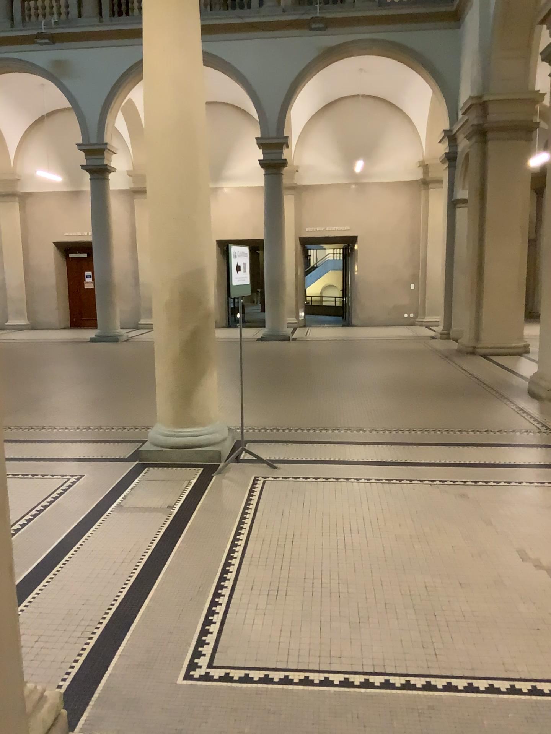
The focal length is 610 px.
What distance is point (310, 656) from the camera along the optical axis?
2.51m

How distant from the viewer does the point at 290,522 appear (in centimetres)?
389

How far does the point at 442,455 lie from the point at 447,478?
430mm

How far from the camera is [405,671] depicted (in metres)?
2.41

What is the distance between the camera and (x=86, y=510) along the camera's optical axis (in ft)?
13.4

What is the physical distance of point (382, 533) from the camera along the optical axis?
3688 mm

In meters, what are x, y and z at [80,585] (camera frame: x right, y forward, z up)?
(-0.99, 3.11, -1.16)

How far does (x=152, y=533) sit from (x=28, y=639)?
1145 mm

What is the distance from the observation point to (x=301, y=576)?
10.5 feet

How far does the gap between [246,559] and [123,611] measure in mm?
762

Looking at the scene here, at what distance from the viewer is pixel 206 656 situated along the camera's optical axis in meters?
2.52

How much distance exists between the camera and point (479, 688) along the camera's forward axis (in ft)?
7.59

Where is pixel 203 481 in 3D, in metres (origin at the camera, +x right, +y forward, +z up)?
(-0.54, 4.66, -0.94)

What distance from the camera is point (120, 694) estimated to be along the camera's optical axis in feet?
7.59

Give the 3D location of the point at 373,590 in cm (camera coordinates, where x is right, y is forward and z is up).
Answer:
(49, 303, -115)
